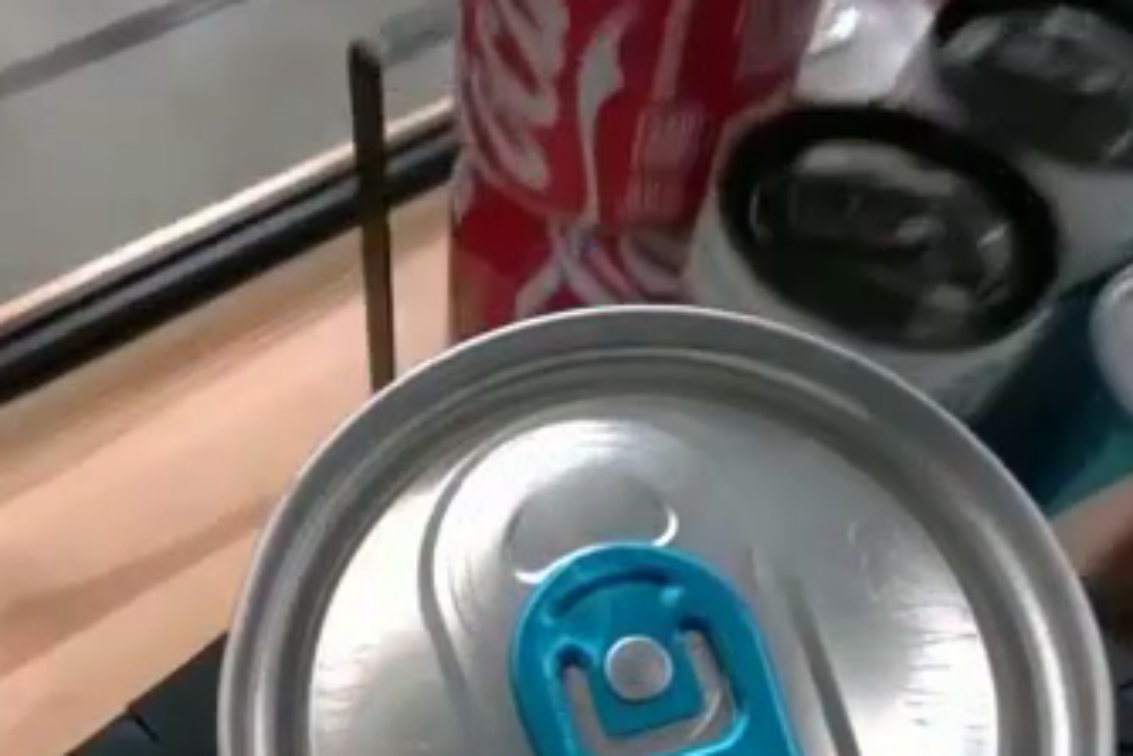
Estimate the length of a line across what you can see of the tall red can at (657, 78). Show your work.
Actual size ≈ 6.0 cm
Edge pixels: (455, 72), (790, 83)
Apparent size = sqrt((790 - 455)^2 + (83 - 72)^2) = 335 px
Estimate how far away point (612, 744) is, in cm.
6.9
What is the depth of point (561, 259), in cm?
22.2
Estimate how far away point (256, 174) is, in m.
1.706
